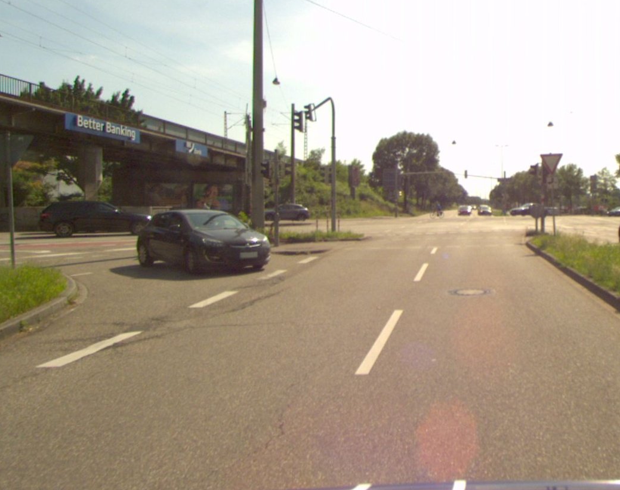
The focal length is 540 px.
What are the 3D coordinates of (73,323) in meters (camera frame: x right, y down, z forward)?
(-3.32, 1.14, 9.56)

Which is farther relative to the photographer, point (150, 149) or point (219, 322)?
point (150, 149)

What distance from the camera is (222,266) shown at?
42.8 feet

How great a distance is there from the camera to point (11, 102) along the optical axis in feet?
97.7

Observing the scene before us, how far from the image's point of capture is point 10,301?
9.82 meters

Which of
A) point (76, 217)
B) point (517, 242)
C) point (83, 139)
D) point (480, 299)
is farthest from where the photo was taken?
point (83, 139)

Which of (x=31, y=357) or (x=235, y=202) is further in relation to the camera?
(x=235, y=202)

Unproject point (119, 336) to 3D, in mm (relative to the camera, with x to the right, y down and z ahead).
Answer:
(-2373, 1197, 8397)

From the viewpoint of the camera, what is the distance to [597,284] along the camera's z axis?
811cm

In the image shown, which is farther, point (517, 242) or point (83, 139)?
point (83, 139)

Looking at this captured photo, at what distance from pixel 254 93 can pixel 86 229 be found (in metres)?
10.7

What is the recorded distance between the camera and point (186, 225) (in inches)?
558

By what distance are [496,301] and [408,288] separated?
2.50 metres

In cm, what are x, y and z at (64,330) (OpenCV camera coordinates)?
(-322, 117, 899)

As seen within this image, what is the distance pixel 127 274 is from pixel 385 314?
8.80m

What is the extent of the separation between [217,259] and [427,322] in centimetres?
656

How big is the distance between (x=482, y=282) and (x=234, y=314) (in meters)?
4.69

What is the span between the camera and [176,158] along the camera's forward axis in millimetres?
53202

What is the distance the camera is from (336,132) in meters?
23.9

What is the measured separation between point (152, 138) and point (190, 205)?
13173 mm

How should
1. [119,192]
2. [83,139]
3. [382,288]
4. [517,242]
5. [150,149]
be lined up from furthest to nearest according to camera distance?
[119,192], [150,149], [83,139], [517,242], [382,288]

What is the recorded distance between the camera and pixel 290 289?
37.5 feet

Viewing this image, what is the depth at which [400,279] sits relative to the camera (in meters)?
12.0
